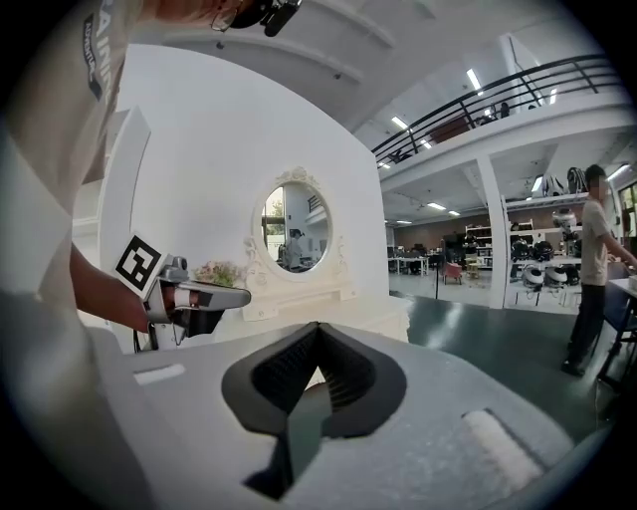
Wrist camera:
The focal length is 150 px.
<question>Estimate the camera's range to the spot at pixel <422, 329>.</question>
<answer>Estimated at 1.48 m.</answer>
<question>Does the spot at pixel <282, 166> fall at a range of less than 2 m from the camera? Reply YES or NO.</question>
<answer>YES.</answer>
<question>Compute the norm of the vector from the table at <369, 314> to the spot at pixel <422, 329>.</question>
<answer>That's roughly 1.45 m.</answer>
